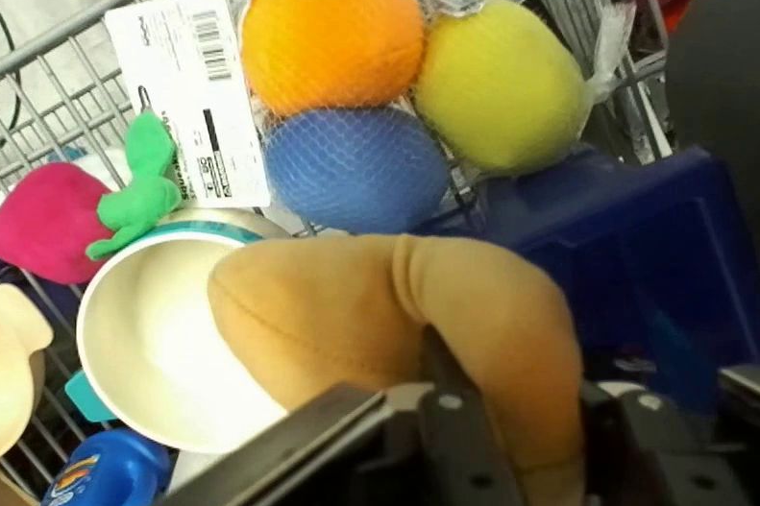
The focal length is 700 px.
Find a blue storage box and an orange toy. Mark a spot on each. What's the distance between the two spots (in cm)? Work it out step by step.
Blue storage box: at (633, 230), depth ≈ 23.7 cm
Orange toy: at (334, 34), depth ≈ 29.3 cm
Gap in the image plane ≈ 13.5 cm
Depth gap = 29.3 - 23.7 = 5.6 cm
Straight-line distance = sqrt(gap in the image plane^2 + depth gap^2) = sqrt(13.5^2 + 5.6^2) = 14.6 cm
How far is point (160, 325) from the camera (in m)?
0.40
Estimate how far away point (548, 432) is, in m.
0.14
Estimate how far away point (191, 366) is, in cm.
40.6
